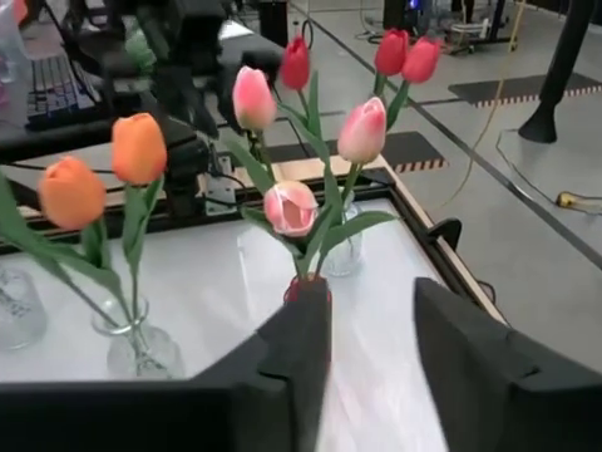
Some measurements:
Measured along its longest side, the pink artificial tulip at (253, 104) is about 4.1 cm.
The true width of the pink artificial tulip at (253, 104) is 2.8 cm.
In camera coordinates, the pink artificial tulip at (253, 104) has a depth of 28.3 cm.
